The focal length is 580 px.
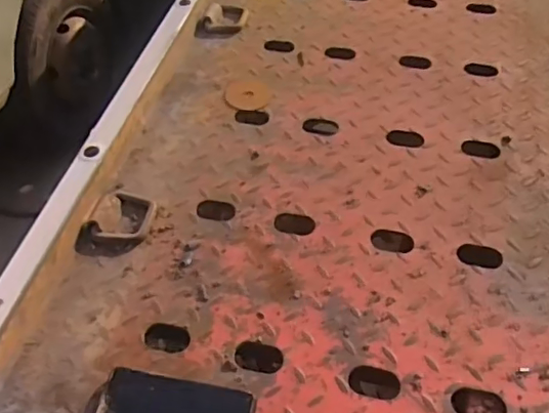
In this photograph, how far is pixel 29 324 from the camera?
65.9 cm

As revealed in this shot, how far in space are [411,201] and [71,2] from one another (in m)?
1.693

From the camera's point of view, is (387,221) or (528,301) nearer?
(528,301)

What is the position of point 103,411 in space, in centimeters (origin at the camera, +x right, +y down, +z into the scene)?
(-17.8, 21.4, 59.3)

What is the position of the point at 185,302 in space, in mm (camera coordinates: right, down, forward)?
(-107, 117, 695)

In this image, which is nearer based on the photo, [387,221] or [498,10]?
[387,221]

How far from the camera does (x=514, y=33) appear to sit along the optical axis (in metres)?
1.086

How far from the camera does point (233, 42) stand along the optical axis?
1.051 metres

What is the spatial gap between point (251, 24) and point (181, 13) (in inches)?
5.39

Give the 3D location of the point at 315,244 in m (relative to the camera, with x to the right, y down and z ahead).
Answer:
(0.054, 0.049, 0.751)

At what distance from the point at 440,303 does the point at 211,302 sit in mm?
274

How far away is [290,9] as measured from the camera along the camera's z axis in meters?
1.127

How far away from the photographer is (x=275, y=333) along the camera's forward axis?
26.27 inches

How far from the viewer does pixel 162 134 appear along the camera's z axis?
89.7 cm

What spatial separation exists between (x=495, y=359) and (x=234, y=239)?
342 mm

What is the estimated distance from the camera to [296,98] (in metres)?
0.951

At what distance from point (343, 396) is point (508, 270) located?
0.272 meters

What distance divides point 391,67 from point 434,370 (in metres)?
0.561

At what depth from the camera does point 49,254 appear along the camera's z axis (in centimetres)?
69.2

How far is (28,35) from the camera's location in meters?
1.839

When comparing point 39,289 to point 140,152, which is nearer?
point 39,289

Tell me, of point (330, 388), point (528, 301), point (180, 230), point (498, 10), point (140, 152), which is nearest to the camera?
point (330, 388)

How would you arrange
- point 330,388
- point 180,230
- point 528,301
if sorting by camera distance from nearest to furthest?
point 330,388 < point 528,301 < point 180,230
